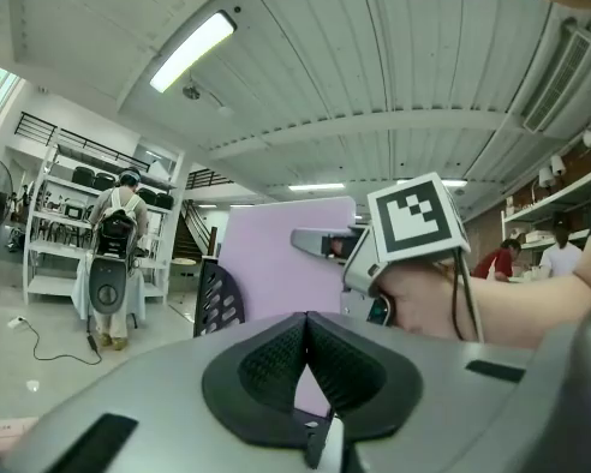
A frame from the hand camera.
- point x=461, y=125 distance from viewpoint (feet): 4
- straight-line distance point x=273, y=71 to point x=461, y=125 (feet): 7
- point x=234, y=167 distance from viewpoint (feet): 13
